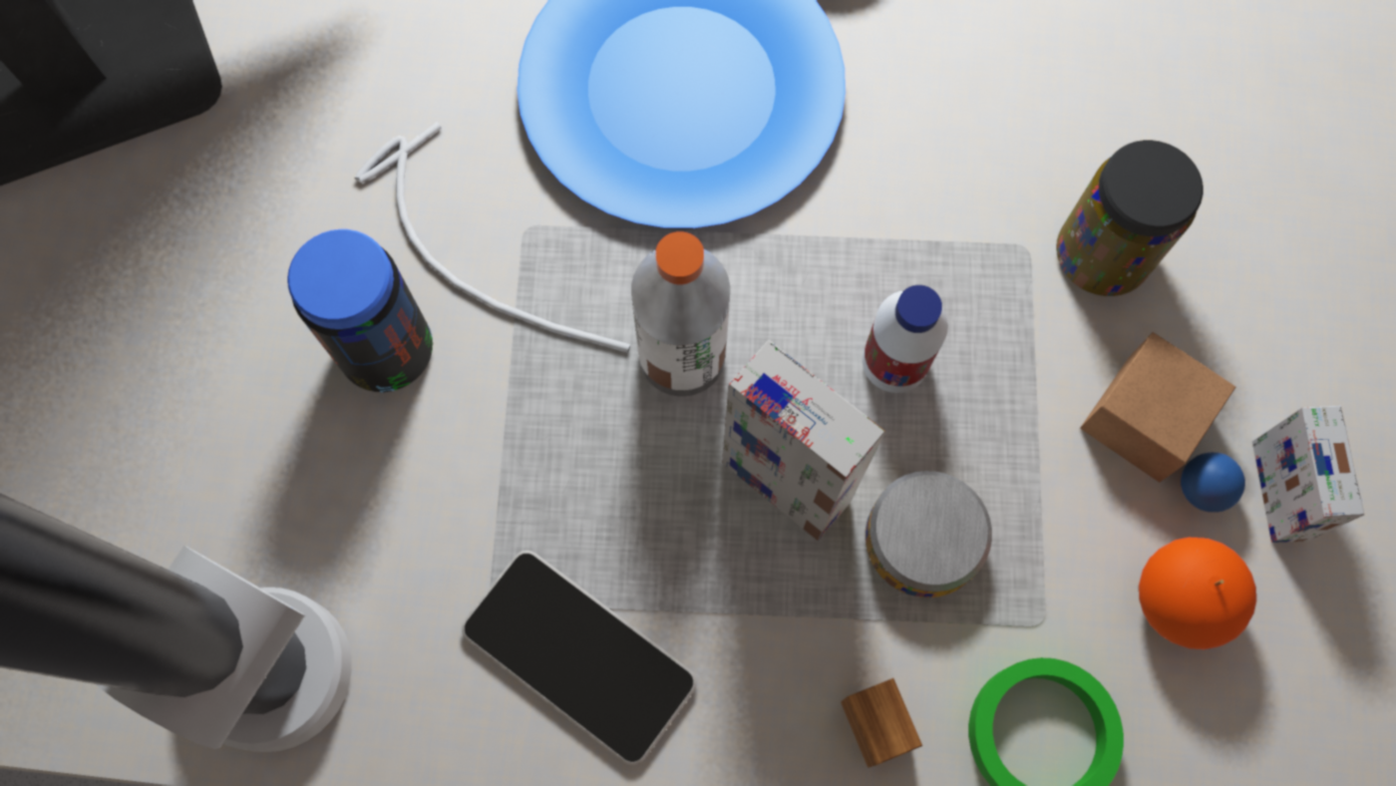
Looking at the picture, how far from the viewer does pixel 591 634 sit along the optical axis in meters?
0.903

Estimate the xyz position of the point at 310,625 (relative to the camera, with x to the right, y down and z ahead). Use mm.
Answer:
(-261, 157, 879)

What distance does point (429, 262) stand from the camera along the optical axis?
99.3 centimetres

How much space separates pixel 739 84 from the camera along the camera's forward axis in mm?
1044

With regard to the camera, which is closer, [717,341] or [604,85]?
[717,341]

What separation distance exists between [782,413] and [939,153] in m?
0.357

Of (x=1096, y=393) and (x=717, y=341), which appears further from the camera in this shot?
(x=1096, y=393)

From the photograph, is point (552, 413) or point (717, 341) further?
point (552, 413)

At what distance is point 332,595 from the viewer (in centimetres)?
92.1

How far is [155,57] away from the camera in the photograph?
3.425 feet

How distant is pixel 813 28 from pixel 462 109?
0.289 metres

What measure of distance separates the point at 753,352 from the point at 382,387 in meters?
0.274

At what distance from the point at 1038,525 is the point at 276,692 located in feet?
1.749

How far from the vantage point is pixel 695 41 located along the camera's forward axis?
105.6 centimetres

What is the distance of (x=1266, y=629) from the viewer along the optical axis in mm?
915

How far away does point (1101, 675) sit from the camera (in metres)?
0.905

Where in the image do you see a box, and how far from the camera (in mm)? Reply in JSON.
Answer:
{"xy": [1158, 408], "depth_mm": 909}

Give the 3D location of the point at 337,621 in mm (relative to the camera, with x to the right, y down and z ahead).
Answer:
(-251, 160, 909)
